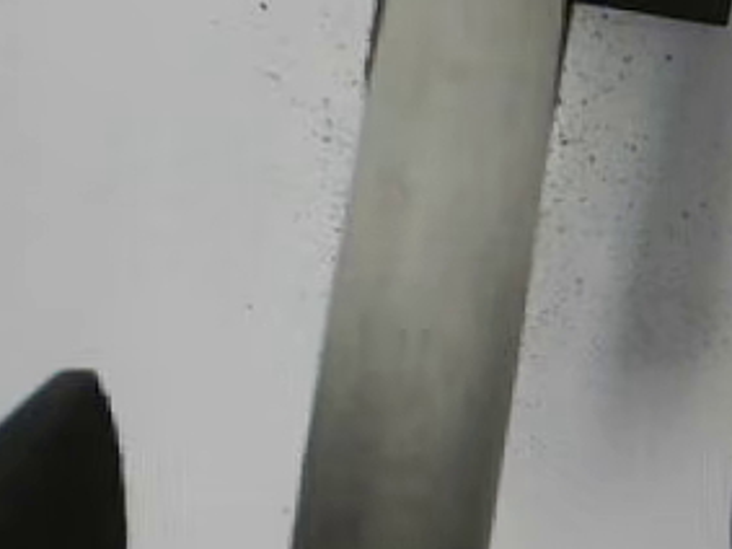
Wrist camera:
What's the z-distance of pixel (397, 242) from the camera? Answer in a sentence.
Answer:
The distance from the camera to pixel (397, 242) is 0.111 meters.
Tell me the distance between the camera and pixel (513, 24). Answer in a sentence.
Answer:
Pixel (513, 24) is at a depth of 0.106 meters.
What's the 3D distance pixel (510, 337) to pixel (422, 464)? Answer in a sentence.
Answer:
As the crow flies, pixel (510, 337) to pixel (422, 464) is 0.014 meters.
Report the depth value at pixel (516, 110). Answer in a sentence.
Answer:
The distance between the camera and pixel (516, 110) comes out to 0.109 meters.
From the camera's viewpoint, is pixel (353, 102) closer in than pixel (422, 464)? Write 1 for yes and 0 for no.
Answer:
0
Is distance camera to pixel (510, 337) smaller than 0.2 meters? Write 1 for yes and 0 for no.
Answer:
1
what depth is pixel (65, 514) at
Answer in a sentence.
Answer:
Relative to the camera, pixel (65, 514) sits at a depth of 0.106 meters.
